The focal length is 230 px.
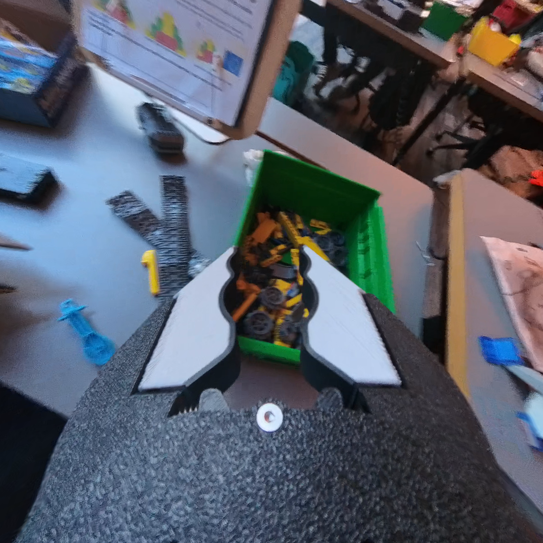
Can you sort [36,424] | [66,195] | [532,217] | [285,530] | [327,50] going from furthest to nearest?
[327,50] > [532,217] > [66,195] > [36,424] > [285,530]

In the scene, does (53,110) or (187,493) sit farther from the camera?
(53,110)

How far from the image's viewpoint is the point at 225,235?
15.32 inches

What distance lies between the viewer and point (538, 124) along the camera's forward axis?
126.1cm

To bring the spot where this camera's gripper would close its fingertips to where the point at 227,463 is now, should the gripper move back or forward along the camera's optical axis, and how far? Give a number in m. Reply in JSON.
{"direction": "back", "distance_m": 0.108}

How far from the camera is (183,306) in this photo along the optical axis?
0.088 meters

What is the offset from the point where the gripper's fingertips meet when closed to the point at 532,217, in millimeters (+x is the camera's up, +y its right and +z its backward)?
(109, 599, -371)

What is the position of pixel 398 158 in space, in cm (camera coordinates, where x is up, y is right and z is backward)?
(91.3, 102.5, -183.7)

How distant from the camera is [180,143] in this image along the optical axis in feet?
1.369

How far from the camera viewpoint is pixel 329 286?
0.100 meters

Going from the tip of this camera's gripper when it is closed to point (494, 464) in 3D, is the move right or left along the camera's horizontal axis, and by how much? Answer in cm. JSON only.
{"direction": "right", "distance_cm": 4.7}

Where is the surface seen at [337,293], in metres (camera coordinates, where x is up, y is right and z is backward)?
(-0.009, 0.028, -0.096)

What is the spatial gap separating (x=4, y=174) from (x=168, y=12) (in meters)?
0.335

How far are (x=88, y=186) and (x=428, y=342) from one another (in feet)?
2.015

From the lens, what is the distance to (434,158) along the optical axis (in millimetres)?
2132

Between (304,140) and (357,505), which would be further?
(304,140)

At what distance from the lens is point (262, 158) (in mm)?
355

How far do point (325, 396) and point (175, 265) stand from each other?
312 millimetres

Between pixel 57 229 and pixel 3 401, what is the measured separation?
22.7 cm

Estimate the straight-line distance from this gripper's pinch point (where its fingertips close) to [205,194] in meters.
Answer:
0.316

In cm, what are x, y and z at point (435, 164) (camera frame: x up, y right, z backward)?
(98.3, 149.8, -208.6)

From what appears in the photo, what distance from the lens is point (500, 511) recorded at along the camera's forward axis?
0.042 metres

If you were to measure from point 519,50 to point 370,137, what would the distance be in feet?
2.858

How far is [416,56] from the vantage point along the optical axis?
1.231 metres

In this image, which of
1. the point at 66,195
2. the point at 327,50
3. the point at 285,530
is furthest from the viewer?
the point at 327,50

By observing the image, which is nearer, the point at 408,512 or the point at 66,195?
the point at 408,512

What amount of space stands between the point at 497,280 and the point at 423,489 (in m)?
0.502
